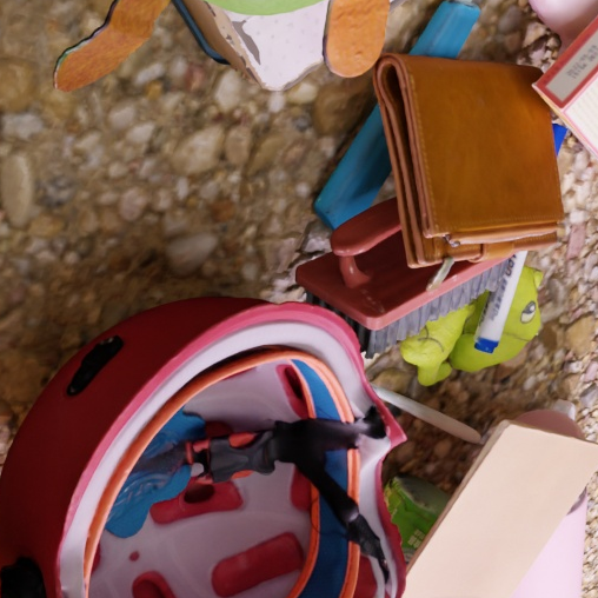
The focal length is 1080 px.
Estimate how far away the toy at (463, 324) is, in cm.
68.8
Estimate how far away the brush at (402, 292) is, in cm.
59.8
